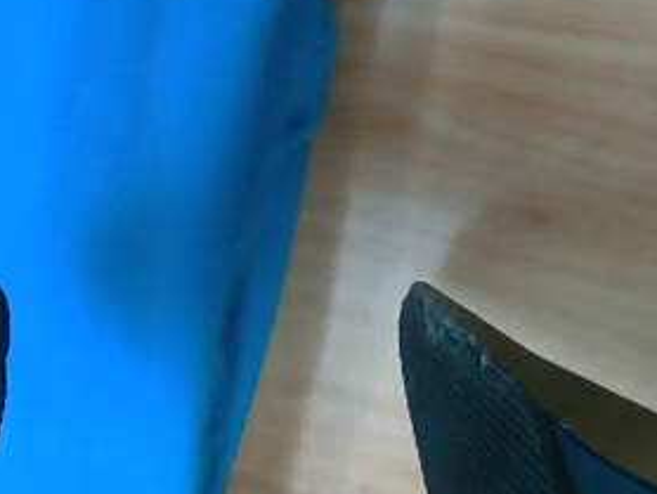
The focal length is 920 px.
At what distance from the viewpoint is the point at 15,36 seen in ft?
0.509

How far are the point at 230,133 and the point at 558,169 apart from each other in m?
0.050

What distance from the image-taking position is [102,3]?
14.4cm

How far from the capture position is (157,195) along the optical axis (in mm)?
155

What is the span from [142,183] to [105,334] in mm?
36

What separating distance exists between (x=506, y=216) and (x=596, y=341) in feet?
0.079

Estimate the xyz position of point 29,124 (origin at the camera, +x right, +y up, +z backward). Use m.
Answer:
(-0.055, 0.023, -0.162)

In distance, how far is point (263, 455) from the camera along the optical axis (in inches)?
7.59

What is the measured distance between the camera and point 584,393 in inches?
4.19

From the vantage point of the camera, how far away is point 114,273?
0.167 metres

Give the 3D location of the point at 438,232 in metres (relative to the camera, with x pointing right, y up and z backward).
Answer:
(0.018, 0.003, -0.153)

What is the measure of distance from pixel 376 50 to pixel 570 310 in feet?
0.166

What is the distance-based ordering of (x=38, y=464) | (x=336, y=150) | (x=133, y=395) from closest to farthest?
(x=336, y=150), (x=133, y=395), (x=38, y=464)

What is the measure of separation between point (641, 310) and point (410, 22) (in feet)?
0.183

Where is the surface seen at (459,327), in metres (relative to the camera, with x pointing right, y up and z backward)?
(0.018, -0.011, -0.129)

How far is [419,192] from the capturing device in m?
0.152

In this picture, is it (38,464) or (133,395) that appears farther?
(38,464)

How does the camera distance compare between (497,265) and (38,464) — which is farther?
(38,464)

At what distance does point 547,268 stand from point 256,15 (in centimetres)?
6.0

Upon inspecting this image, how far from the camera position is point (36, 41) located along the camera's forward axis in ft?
0.504

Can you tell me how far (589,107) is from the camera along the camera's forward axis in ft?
0.442

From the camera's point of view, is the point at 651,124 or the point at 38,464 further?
the point at 38,464

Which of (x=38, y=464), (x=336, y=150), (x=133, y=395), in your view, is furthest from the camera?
(x=38, y=464)
